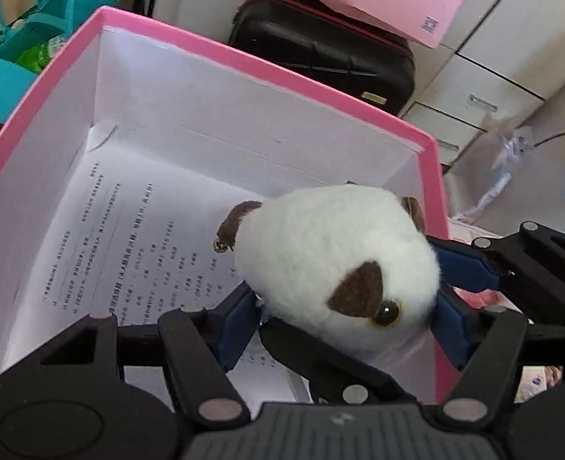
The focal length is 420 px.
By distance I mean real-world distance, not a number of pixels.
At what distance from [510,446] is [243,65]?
0.663 ft

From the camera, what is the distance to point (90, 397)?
0.213ft

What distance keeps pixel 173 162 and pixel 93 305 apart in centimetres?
11.0

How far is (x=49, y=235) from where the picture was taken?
0.732ft

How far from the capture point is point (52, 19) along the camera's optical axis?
2.187 ft

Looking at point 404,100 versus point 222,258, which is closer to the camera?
point 222,258

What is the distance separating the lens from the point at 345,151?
243 mm

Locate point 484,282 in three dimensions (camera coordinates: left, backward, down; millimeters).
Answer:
(-79, -151, 22)

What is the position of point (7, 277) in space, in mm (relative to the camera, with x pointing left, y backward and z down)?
(134, -169, 26)

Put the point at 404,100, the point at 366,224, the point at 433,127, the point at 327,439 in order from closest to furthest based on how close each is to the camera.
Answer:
the point at 327,439 < the point at 366,224 < the point at 404,100 < the point at 433,127

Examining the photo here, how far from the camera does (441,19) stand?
0.643 m

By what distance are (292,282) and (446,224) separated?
110 mm

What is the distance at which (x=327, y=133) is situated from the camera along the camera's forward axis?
9.18 inches

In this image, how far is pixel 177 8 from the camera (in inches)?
32.50

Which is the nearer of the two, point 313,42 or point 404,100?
point 313,42

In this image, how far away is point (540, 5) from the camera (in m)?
0.713

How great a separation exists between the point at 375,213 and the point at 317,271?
0.027 metres

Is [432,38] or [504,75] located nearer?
[432,38]

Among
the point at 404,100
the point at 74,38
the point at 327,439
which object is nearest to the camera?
the point at 327,439

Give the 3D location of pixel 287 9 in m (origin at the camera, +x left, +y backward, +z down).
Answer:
(0.000, -0.661, -0.383)

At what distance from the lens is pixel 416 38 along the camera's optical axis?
669 mm

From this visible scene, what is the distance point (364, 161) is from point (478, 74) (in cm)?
87.5

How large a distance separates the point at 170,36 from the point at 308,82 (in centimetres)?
7.8
